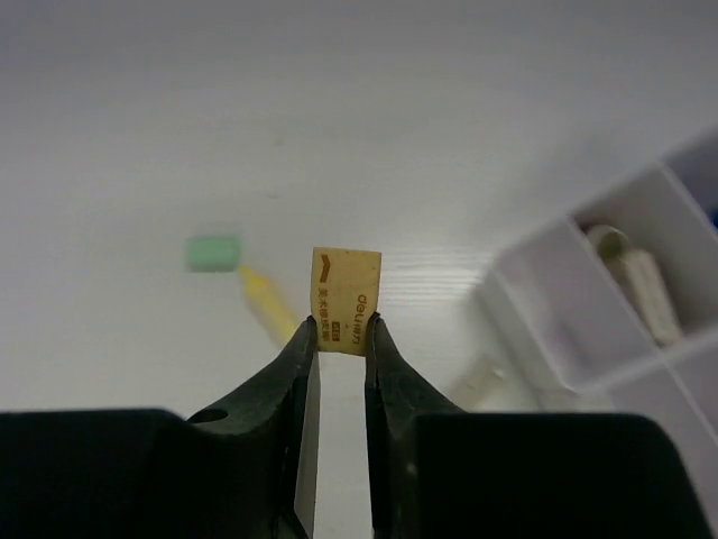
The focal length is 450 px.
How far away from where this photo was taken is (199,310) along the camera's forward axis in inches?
13.86

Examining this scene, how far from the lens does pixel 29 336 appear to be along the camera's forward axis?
1.166 feet

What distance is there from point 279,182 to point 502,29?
9.60 inches

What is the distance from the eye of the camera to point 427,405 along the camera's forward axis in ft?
0.26

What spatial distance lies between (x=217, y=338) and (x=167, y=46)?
11.18 inches

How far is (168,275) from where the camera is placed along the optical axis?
0.36 meters

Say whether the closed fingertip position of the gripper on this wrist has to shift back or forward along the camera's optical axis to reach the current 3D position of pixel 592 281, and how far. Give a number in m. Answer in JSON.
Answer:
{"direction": "forward", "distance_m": 0.114}

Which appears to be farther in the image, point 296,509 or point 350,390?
point 350,390

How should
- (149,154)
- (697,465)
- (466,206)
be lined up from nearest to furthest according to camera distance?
(697,465), (466,206), (149,154)

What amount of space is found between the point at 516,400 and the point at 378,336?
234mm

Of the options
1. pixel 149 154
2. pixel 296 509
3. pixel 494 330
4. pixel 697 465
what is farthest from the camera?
pixel 149 154

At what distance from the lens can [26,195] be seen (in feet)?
1.27

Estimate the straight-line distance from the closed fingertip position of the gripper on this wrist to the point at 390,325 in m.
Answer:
0.19

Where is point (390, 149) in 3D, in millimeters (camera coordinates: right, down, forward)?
(25, -104, 375)

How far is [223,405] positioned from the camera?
0.264 feet

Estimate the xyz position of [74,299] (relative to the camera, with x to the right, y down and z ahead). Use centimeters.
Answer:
(-23.6, 2.2, 36.1)

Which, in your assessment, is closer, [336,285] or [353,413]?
[336,285]

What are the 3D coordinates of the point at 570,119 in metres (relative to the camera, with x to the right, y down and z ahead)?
(0.176, -0.129, 0.371)

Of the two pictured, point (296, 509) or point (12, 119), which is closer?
point (296, 509)

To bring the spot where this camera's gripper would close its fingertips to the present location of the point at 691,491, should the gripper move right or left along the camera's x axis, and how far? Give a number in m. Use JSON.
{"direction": "right", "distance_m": 0.029}

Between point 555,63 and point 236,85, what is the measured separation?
285mm

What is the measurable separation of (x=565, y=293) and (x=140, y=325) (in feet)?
1.05

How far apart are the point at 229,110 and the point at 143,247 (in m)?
0.14

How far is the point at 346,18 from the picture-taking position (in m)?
0.41

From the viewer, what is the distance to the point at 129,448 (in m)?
0.03

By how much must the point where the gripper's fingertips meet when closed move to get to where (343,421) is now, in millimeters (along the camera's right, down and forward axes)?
(-8, 90, 176)

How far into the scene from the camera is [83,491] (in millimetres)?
31
